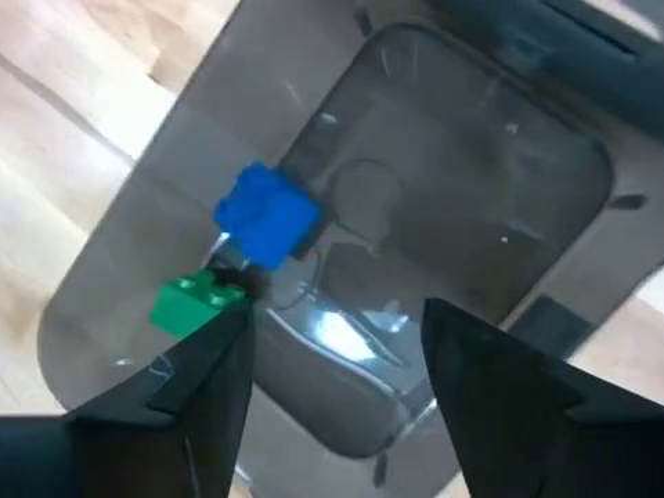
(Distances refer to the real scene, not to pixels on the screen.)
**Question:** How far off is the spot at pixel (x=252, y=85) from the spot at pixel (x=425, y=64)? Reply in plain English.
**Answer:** The distance is about 7.9 cm.

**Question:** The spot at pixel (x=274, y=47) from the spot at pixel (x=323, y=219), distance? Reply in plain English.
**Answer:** About 8.3 cm apart.

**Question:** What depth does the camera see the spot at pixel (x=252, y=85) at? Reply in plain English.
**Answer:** Around 21.1 cm.

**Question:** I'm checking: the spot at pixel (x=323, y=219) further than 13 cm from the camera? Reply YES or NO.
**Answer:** YES

